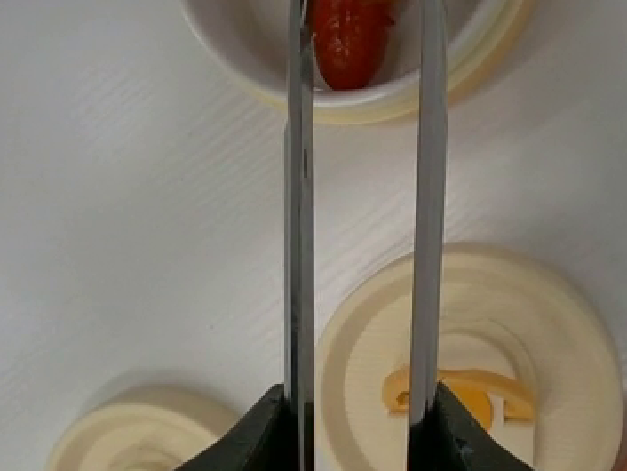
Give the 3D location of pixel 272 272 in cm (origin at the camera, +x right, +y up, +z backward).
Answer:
(-1.6, -1.5, -28.4)

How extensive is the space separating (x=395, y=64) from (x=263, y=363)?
5.18 inches

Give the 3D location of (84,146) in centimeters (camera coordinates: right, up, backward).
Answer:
(-9.6, 3.7, -30.8)

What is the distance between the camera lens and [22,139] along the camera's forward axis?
31.9 centimetres

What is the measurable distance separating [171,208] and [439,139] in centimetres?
11.6

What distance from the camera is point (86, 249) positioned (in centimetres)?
31.4

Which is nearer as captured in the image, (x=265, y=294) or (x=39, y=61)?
(x=265, y=294)

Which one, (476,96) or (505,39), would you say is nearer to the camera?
(505,39)

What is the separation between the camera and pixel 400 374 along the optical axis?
0.255 metres

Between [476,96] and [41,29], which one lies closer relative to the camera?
[476,96]

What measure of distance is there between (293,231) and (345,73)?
7.2cm

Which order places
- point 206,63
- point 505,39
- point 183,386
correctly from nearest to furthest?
1. point 505,39
2. point 206,63
3. point 183,386

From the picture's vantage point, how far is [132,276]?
1.009 ft

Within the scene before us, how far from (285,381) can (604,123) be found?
0.154 metres

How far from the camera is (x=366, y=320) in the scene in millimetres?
259

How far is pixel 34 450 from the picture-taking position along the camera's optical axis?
33.8cm

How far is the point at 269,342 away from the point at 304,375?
0.079ft

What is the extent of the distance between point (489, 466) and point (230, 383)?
0.707 ft

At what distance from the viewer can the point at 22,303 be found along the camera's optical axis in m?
0.330

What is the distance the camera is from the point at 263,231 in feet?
0.930

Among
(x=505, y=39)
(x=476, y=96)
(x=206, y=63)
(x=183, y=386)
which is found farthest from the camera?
(x=183, y=386)

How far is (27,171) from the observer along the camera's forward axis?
32.0 cm

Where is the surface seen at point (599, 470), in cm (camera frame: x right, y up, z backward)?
(10.0, -8.2, -22.9)
